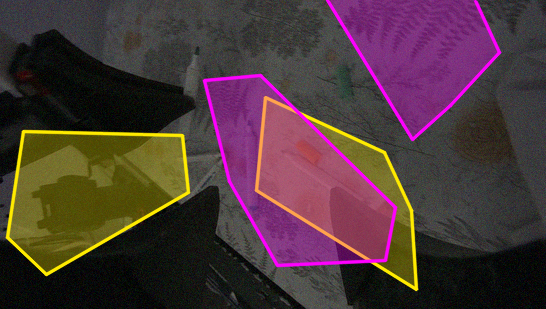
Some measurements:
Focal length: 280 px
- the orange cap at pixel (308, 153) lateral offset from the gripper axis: Right 35 millimetres.
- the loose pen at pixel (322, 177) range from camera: 285 millimetres.
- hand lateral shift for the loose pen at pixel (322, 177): Right 49 millimetres.
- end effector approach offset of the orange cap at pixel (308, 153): 110 millimetres.
